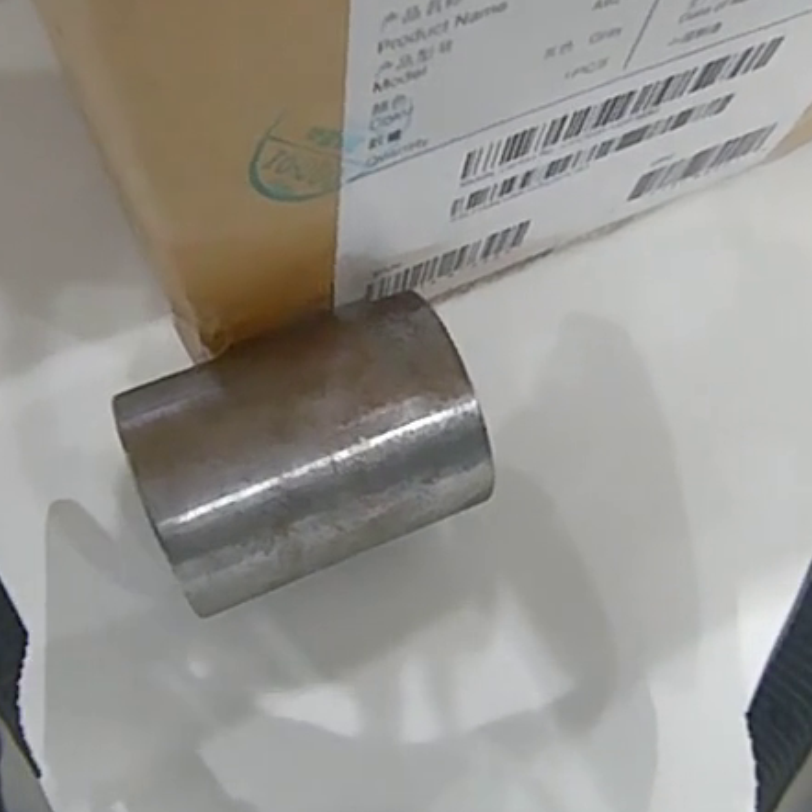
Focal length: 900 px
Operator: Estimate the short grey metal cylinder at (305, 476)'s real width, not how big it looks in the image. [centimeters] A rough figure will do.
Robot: about 5 cm
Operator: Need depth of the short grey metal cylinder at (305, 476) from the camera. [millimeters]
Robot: about 136 mm
